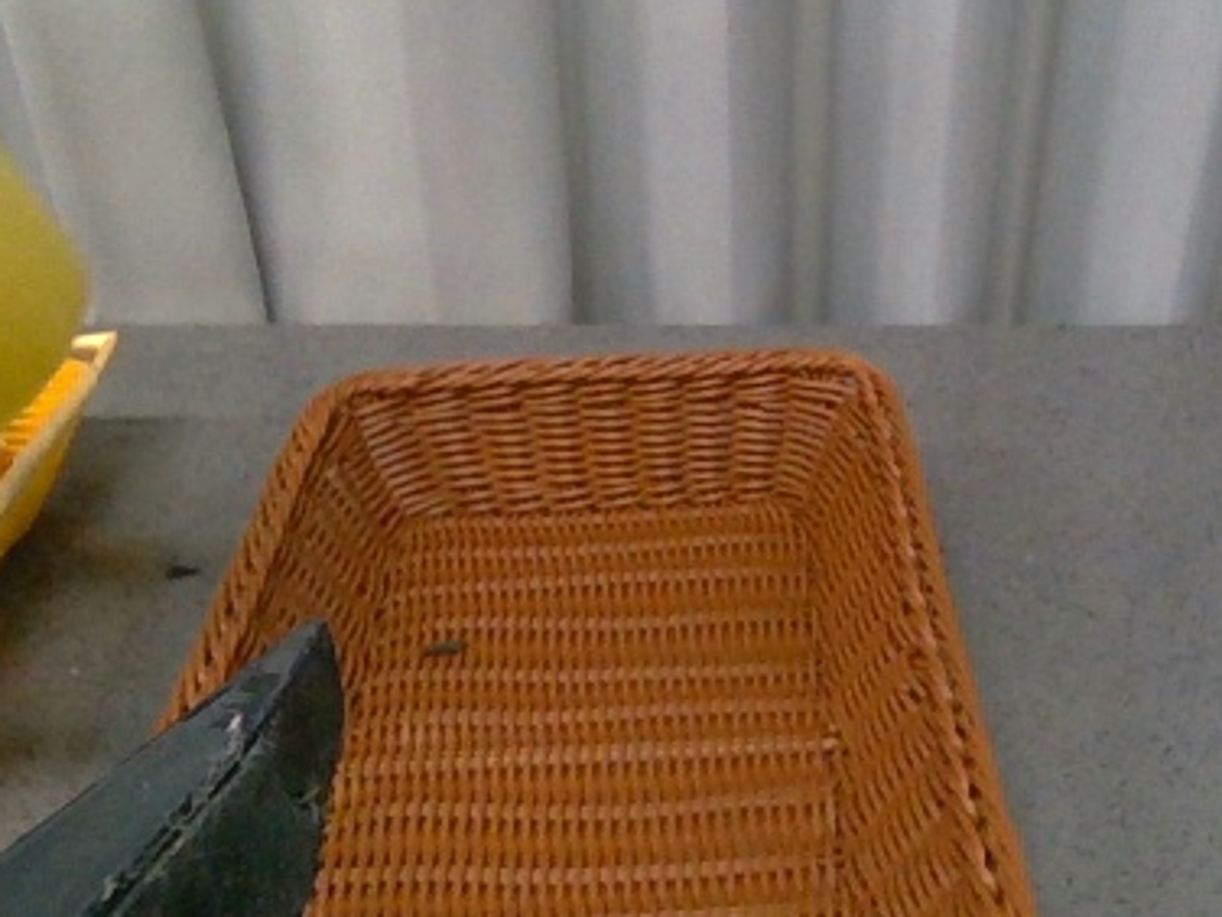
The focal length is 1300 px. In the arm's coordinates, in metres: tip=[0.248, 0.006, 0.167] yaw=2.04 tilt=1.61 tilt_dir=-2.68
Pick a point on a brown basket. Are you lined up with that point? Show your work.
Brown basket: at (671, 860)
Going straight down, the gripper lands: below the image
Gap right in the image ≈ -0.038 m
Gap up in the image ≈ 0.206 m
Image right, in the arm's axes = (cos(yaw), sin(yaw)) = (cos(2.04), sin(2.04)) = (-0.452, 0.892)
Image up, in the arm's axes = (-sin(yaw), cos(yaw)) = (-0.892, -0.452)
Move = gap right × image right + gap up × image up = -0.038 × (-0.452, 0.892) + 0.206 × (-0.892, -0.452) = (-0.167, -0.127) m
Target = tip + move = (0.248, 0.006) + (-0.167, -0.127) = (0.081, -0.121) m
Length of the move = √((-0.167)² + (-0.127)²) = 0.210 m
Lined up (within 0.02 m)? 0.210 ≥ 0.02, so no
